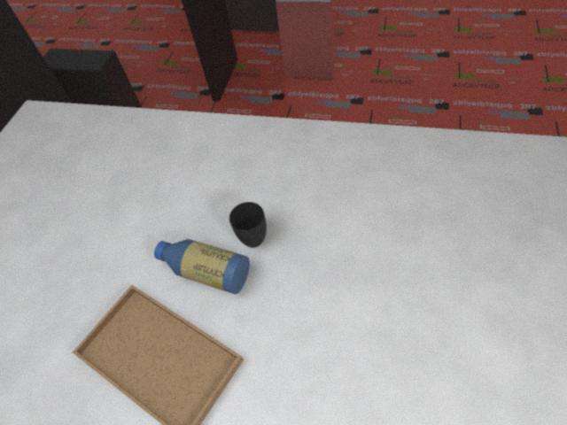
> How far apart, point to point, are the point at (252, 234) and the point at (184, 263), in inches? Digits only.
4.2
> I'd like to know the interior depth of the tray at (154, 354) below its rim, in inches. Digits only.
0.5
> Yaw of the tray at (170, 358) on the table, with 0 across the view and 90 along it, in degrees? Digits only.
33
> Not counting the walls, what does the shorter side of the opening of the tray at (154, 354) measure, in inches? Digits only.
4.4
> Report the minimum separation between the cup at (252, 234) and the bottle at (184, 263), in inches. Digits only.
0.9
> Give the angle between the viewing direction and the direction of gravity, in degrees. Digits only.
36
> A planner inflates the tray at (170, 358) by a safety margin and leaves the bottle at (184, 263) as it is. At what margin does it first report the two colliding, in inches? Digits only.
1.8
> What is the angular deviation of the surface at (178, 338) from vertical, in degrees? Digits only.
90
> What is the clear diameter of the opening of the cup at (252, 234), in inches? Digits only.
2.0
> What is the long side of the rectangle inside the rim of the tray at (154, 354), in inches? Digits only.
7.9
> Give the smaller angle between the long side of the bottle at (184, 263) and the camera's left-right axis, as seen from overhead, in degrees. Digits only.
21
